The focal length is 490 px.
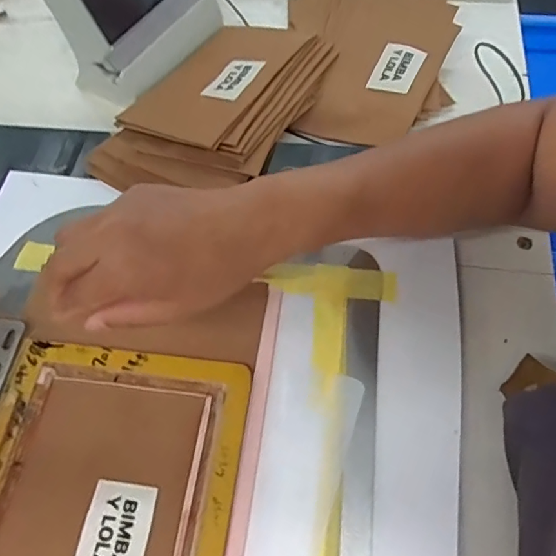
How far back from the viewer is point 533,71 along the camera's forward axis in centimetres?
64.4

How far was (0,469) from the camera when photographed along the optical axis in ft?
1.045

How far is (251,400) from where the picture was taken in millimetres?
332

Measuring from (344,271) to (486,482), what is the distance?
17.2 centimetres

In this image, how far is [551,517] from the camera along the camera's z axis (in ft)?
0.766

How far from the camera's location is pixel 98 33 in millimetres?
441

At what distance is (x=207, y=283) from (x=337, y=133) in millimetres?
242

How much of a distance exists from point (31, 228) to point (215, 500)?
266mm

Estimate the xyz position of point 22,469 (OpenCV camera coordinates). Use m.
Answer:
(-0.166, 0.125, 0.321)

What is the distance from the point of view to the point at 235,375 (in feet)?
1.115

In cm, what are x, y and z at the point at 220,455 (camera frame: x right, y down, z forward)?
(-3.6, 11.3, 31.5)

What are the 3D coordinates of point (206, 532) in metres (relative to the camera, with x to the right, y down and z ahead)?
(-0.043, 0.152, 0.295)

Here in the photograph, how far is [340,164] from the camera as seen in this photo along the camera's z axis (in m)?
0.315

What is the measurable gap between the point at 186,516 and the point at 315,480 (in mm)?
83

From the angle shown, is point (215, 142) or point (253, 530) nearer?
point (253, 530)

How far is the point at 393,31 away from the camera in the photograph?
1.627 ft

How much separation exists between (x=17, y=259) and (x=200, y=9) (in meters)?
0.324

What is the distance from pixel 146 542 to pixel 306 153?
32.9 centimetres

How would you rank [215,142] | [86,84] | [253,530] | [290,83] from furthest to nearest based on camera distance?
[86,84], [290,83], [215,142], [253,530]

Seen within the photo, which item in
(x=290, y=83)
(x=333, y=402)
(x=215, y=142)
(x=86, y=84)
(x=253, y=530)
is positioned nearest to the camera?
(x=253, y=530)

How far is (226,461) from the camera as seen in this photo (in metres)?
0.313

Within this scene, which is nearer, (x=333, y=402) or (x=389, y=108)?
(x=333, y=402)

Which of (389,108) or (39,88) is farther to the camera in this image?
(39,88)
